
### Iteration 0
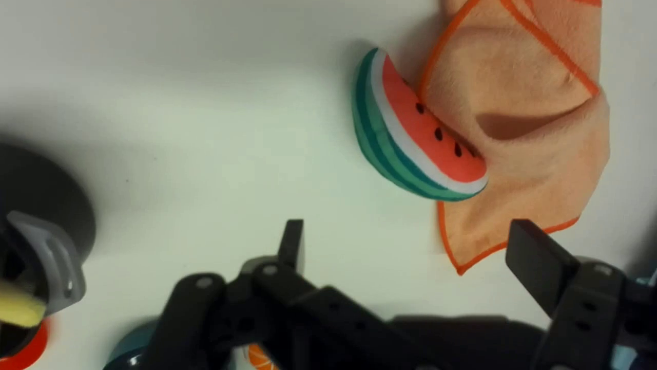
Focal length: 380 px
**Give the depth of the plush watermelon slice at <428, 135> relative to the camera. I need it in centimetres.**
23.8 cm.

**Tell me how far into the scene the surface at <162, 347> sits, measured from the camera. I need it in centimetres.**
It's 8.5 cm away.

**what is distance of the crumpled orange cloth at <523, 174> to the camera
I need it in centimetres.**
Somewhere near 28.5 cm.

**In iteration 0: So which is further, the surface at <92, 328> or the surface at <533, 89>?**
The surface at <92, 328> is further.


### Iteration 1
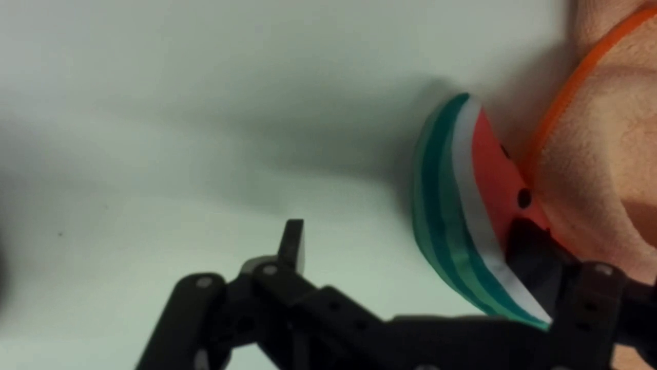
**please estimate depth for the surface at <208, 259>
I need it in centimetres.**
I'd say 19.2 cm.

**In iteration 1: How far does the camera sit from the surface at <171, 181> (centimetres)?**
The camera is 17.6 cm from the surface at <171, 181>.

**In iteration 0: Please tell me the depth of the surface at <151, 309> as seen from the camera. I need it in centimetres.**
That's 32.3 cm.

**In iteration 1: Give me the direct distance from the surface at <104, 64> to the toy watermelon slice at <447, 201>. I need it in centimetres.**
They're about 15.2 cm apart.

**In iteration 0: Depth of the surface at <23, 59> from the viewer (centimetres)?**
I'd estimate 23.1 cm.

